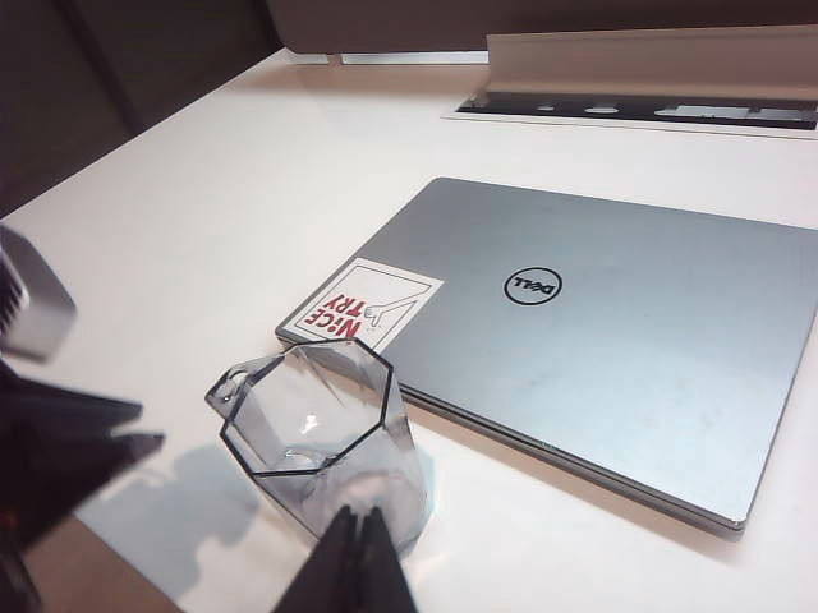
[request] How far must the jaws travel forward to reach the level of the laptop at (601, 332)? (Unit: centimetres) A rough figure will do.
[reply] 24
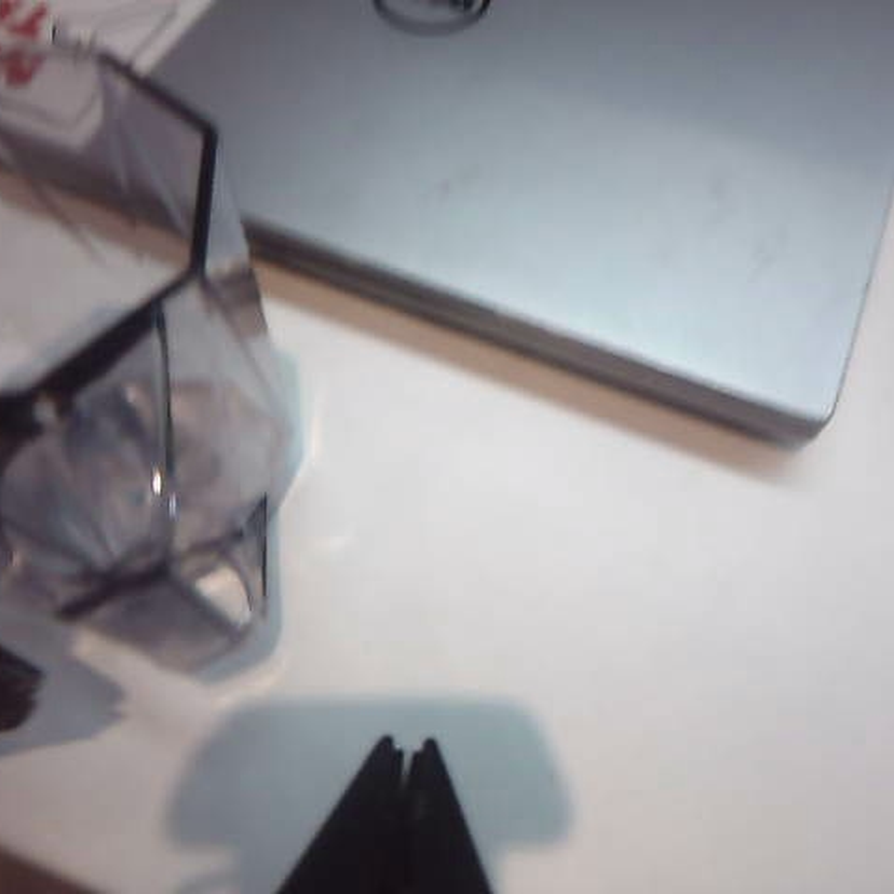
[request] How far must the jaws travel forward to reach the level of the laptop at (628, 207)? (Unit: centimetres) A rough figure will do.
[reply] 18
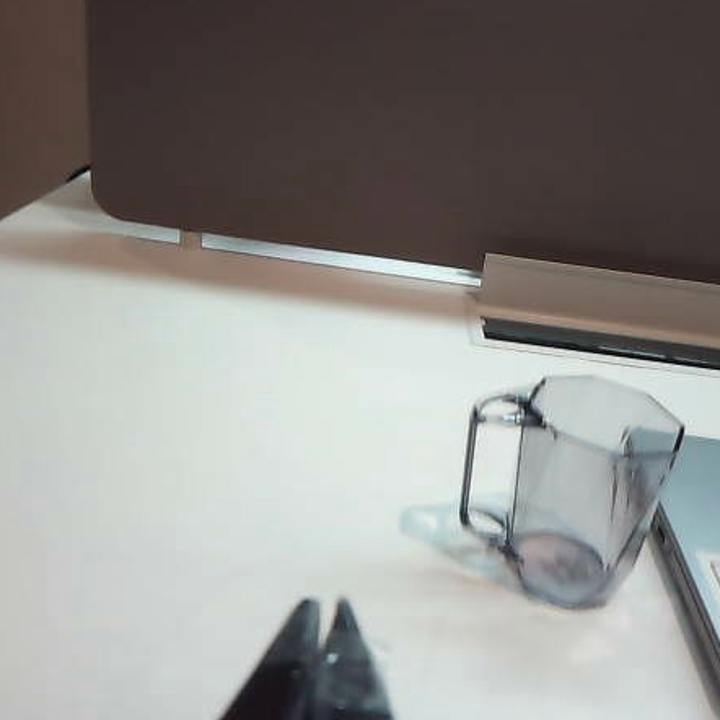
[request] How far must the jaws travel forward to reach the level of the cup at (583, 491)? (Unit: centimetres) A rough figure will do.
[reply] 22
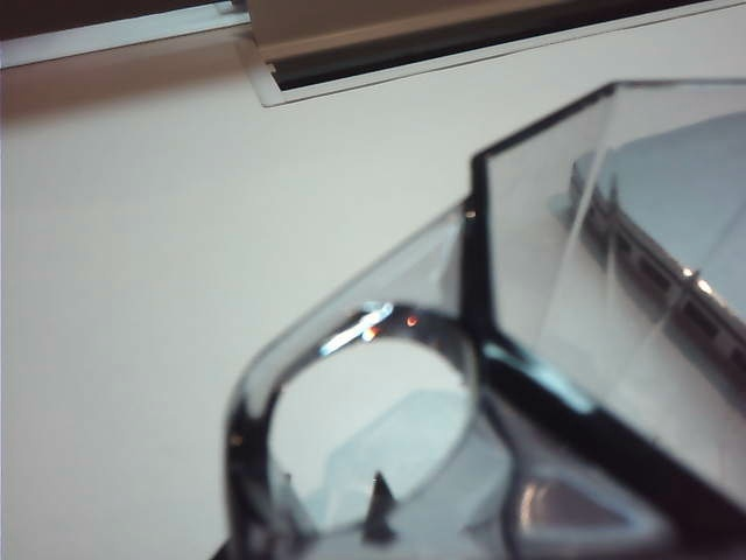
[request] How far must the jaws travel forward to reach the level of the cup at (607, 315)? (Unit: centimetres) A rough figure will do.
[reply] 9
